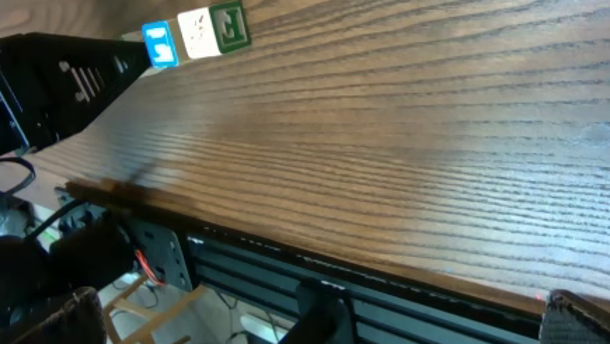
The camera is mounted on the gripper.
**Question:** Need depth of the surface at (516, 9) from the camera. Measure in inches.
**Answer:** Approximately 7.7 inches.

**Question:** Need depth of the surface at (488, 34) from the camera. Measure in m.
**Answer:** Approximately 0.208 metres.

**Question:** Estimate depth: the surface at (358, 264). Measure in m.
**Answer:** Approximately 0.324 metres.

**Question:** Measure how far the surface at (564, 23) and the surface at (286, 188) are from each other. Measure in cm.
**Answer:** Approximately 20.9 centimetres.

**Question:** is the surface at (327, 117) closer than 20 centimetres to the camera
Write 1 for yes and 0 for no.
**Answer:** 0

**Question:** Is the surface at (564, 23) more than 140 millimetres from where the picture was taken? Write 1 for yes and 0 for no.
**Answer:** 1

